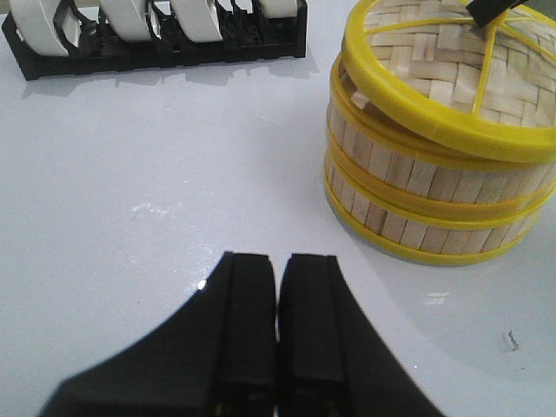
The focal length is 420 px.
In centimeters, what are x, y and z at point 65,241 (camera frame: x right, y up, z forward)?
(-20.2, -5.0, 40.7)

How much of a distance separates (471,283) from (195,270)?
0.246 metres

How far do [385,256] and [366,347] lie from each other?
335mm

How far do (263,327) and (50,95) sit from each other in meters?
0.600

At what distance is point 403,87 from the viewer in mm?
303

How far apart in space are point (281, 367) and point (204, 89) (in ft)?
1.804

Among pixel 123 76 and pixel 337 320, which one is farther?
pixel 123 76

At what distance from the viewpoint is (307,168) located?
48.3 cm

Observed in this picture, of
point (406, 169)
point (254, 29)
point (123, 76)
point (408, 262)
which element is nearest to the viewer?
point (406, 169)

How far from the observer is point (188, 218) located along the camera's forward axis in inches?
16.94

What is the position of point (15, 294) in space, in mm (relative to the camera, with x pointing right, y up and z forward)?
(-227, -91, 370)

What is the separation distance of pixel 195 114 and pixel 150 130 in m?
0.062

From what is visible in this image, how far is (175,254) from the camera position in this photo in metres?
0.400

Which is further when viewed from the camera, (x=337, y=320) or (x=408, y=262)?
(x=408, y=262)

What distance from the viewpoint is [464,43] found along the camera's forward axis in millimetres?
345

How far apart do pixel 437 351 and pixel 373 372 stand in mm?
304

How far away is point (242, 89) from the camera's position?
1.933 ft

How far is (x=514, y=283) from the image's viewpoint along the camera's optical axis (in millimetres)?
380

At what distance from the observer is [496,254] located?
39.3 cm

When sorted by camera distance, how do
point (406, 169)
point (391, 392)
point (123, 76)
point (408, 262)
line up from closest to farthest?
point (391, 392) < point (406, 169) < point (408, 262) < point (123, 76)

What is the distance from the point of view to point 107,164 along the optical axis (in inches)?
18.99

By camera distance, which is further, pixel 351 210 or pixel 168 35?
pixel 168 35

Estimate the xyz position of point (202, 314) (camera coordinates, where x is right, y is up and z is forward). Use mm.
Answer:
(-15, -24, 82)
